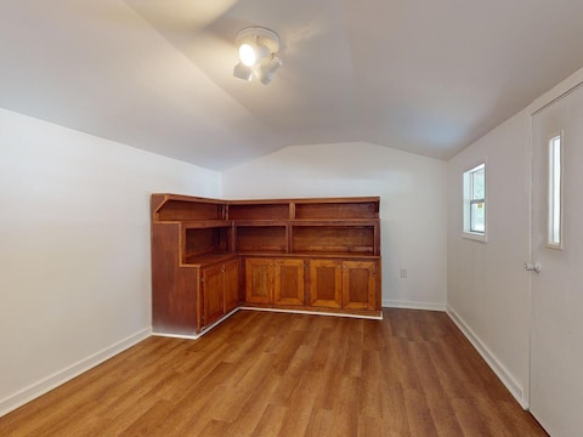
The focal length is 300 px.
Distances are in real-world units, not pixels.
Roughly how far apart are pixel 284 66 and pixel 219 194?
10.7 feet

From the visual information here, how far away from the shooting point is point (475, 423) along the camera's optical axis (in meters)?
1.92

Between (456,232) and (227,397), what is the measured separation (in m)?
3.30

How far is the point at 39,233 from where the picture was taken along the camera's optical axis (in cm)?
238

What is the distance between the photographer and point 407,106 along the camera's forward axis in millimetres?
2631

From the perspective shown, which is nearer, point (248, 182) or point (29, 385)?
point (29, 385)

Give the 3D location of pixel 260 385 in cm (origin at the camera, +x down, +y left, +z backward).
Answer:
(136, 25, -242)

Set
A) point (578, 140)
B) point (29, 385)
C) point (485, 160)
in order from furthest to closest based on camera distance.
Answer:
point (485, 160), point (29, 385), point (578, 140)

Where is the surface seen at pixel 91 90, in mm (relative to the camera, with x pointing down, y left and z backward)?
(-922, 1432, -2184)

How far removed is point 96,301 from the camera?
2.87 m

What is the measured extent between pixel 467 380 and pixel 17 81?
12.8 ft

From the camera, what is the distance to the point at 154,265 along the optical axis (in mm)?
3507

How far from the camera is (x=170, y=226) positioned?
3466 mm

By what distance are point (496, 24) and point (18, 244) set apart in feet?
10.8

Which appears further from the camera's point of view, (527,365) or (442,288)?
(442,288)

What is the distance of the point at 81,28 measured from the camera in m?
1.65

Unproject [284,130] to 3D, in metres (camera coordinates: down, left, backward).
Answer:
(-1.13, 0.08, -3.81)

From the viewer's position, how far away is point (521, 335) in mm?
2169

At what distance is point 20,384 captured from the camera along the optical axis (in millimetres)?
2241

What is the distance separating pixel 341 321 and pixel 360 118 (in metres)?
2.52

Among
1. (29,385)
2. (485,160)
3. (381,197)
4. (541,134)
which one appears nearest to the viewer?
(541,134)

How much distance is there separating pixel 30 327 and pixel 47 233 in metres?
0.72

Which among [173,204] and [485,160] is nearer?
[485,160]
